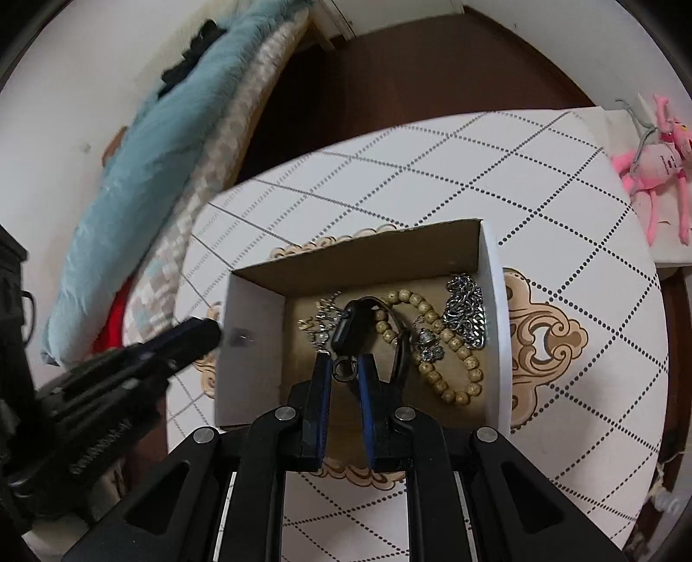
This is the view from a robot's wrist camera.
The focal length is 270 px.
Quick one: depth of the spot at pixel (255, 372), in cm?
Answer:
That's 19.7 cm.
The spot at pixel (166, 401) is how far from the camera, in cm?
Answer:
Close to 30.3 cm.
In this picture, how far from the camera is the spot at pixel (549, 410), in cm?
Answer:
The depth is 12.6 cm.
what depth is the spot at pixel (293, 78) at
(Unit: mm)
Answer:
The spot at pixel (293, 78) sits about 1329 mm away.
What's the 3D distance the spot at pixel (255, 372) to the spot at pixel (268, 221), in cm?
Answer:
It's about 17.3 cm.
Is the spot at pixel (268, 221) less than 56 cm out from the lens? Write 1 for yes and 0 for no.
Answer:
1
